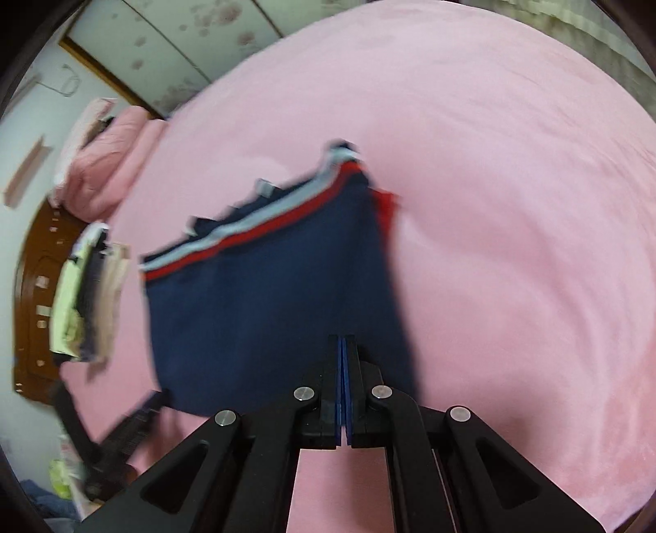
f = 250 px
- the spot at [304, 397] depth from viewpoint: 8.1cm
